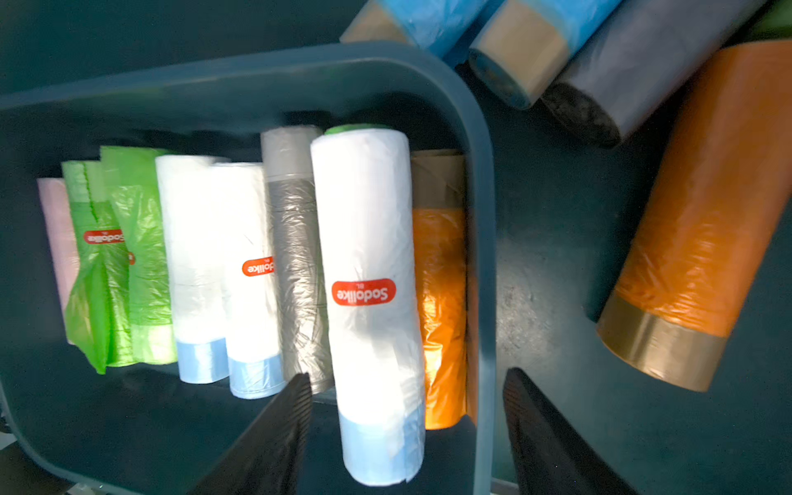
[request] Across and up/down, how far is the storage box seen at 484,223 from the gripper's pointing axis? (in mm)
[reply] Move 32 millimetres right and 41 millimetres up.
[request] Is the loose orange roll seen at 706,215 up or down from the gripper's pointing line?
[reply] Move the gripper up.
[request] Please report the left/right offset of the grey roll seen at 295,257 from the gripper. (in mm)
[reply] Probably 66 millimetres left.
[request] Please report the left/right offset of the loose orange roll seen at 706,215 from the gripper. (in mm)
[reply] Probably 139 millimetres right.
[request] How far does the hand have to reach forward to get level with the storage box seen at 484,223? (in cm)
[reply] Roughly 4.4 centimetres.
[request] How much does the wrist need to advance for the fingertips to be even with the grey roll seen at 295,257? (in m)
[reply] About 0.085 metres along the axis.
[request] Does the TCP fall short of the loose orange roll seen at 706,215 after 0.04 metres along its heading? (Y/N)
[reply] Y
